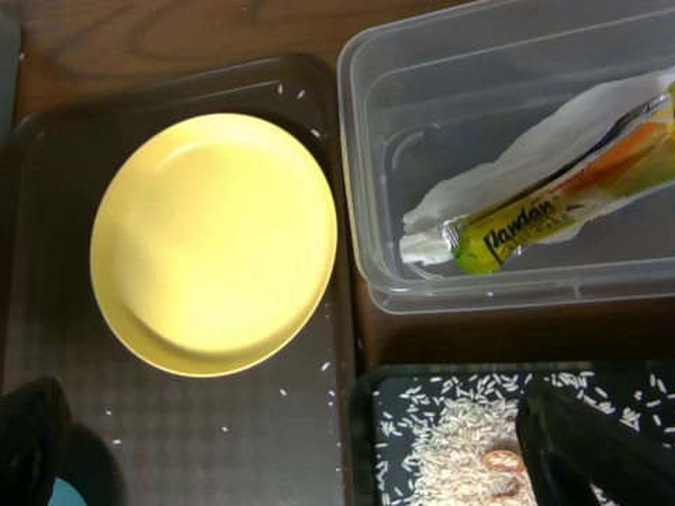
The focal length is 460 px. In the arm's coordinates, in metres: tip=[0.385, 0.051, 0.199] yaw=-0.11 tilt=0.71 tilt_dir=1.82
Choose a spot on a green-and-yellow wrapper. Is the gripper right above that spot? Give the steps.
Green-and-yellow wrapper: at (658, 146)
Going straight down, the gripper lands at: (380, 377)
Error right in the picture ≈ 0.145 m
Error up in the picture ≈ 0.115 m
Picture right, in the arm's axes = (cos(yaw), sin(yaw)) = (cos(-0.11), sin(-0.11)) = (0.994, -0.110)
Picture up, in the arm's axes = (-sin(yaw), cos(yaw)) = (0.110, 0.994)
Move = error right × picture right + error up × picture up = 0.145 × (0.994, -0.110) + 0.115 × (0.110, 0.994) = (0.157, 0.098) m
Target = tip + move = (0.385, 0.051) + (0.157, 0.098) = (0.542, 0.149) m
Distance to move = √(0.157² + 0.098²) = 0.185 m
Lined up (within 0.02 m)? 0.185 ≥ 0.02, so no
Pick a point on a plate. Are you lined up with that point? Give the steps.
Plate: at (214, 236)
Going straight down, the gripper lands at: (380, 377)
Error right in the picture ≈ -0.114 m
Error up in the picture ≈ 0.098 m
Picture right, in the arm's axes = (cos(yaw), sin(yaw)) = (cos(-0.11), sin(-0.11)) = (0.994, -0.110)
Picture up, in the arm's axes = (-sin(yaw), cos(yaw)) = (0.110, 0.994)
Move = error right × picture right + error up × picture up = -0.114 × (0.994, -0.110) + 0.098 × (0.110, 0.994) = (-0.103, 0.110) m
Target = tip + move = (0.385, 0.051) + (-0.103, 0.110) = (0.282, 0.161) m
Distance to move = √((-0.103)² + 0.110²) = 0.151 m
Lined up (within 0.02 m)? 0.151 ≥ 0.02, so no
